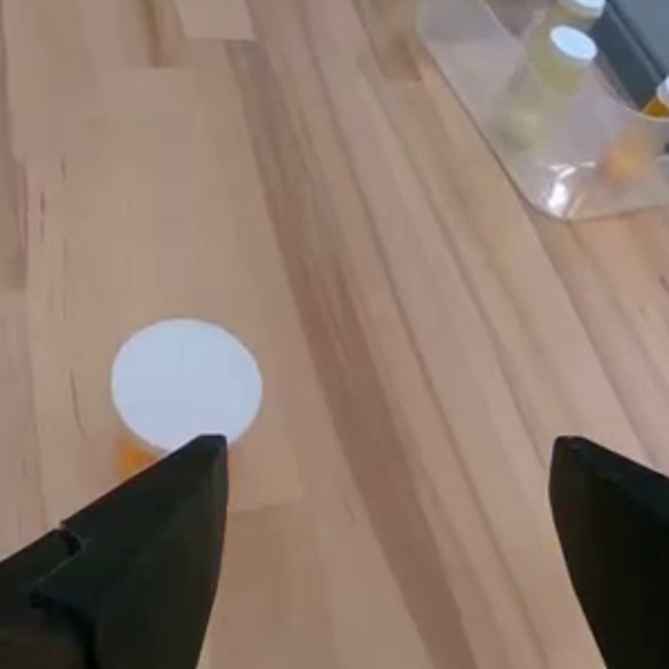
The 3D distance between the bottle at <562, 52> and the white cap at <187, 387> comes to 0.28 meters.
Looking through the camera, the bottle at <562, 52> is about 0.37 meters away.
Along its longest axis, the bottle at <562, 52> measures 0.07 meters.
